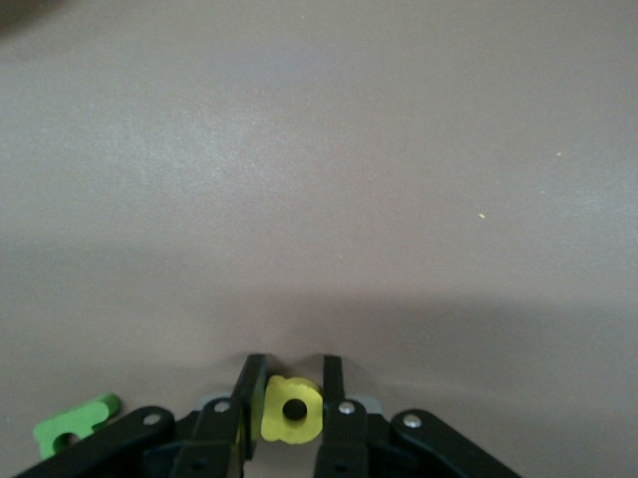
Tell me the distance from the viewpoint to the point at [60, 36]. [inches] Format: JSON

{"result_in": 6.4}

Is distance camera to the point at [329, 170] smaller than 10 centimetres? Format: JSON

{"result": false}

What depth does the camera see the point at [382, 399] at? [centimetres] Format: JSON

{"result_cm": 15.8}

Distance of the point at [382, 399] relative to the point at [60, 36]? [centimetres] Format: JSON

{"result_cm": 20.4}

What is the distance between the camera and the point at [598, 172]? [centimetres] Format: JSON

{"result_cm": 15.5}

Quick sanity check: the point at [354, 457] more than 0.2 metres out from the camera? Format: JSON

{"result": false}

